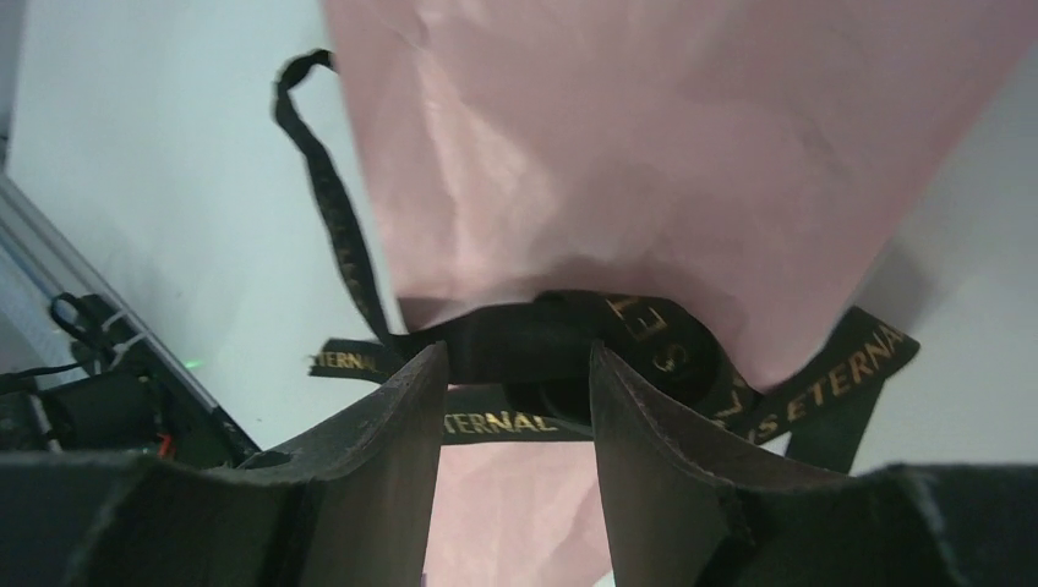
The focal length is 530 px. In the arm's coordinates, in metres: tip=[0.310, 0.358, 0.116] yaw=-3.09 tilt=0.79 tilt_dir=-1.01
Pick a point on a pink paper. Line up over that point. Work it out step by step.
Pink paper: at (574, 109)
Going straight down, the gripper lands at: (524, 349)
Error right in the picture ≈ 0.008 m
Error up in the picture ≈ 0.067 m
Picture right, in the arm's axes = (cos(yaw), sin(yaw)) = (cos(-3.09), sin(-3.09)) = (-0.999, -0.052)
Picture up, in the arm's axes = (-sin(yaw), cos(yaw)) = (0.052, -0.999)
Move = error right · picture right + error up · picture up = 0.008 · (-0.999, -0.052) + 0.067 · (0.052, -0.999) = (-0.005, -0.067) m
New position = tip + move = (0.310, 0.358) + (-0.005, -0.067) = (0.305, 0.291) m
Distance to move = √((-0.005)² + (-0.067)²) = 0.067 m
Lined up before moving (within 0.02 m)? 0.067 ≥ 0.02, so no
